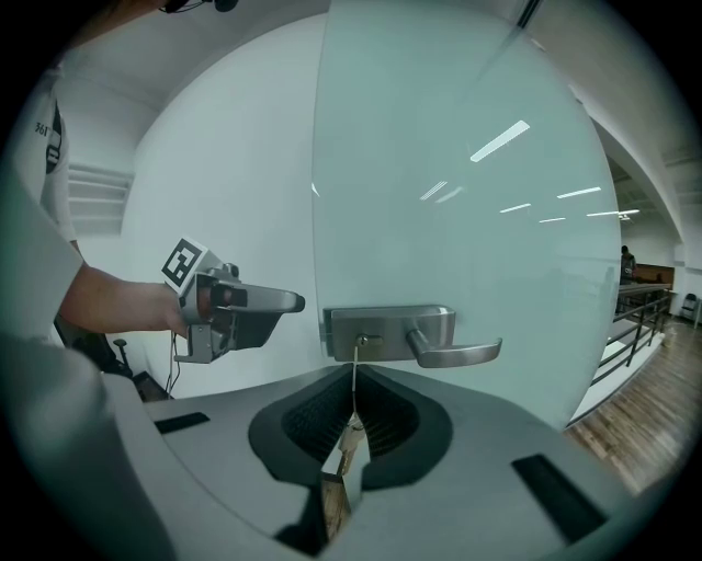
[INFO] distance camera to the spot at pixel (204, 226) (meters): 0.390
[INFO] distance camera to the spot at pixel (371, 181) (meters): 0.193
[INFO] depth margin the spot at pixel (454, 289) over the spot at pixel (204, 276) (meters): 0.056
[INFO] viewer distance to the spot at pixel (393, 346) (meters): 0.204
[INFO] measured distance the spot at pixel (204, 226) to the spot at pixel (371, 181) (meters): 0.524
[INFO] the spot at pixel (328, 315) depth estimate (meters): 0.218
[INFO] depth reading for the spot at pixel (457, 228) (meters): 0.194
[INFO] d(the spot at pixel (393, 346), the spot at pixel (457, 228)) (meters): 0.179
